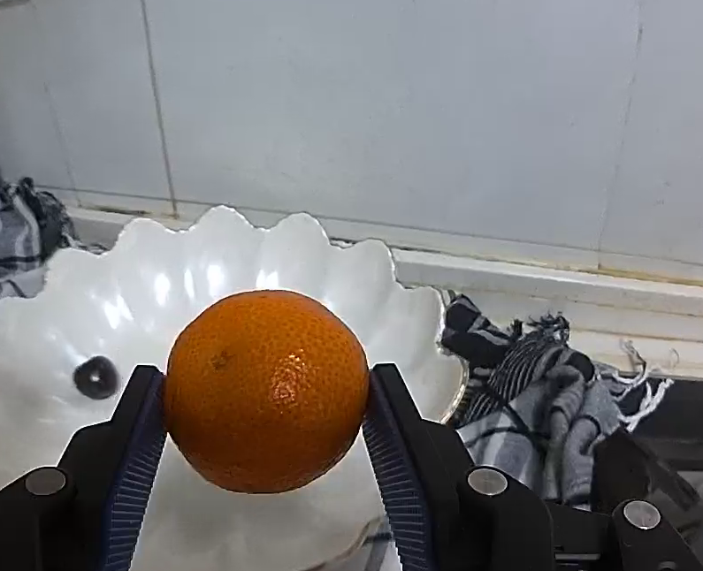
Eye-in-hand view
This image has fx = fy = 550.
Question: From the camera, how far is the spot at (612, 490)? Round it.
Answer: 24 cm

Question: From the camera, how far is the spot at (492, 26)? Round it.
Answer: 30 cm

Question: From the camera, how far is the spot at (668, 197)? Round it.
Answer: 34 cm

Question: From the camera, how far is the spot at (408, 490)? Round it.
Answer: 9 cm

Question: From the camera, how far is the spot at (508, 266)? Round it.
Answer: 40 cm

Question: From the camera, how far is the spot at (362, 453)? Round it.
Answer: 30 cm

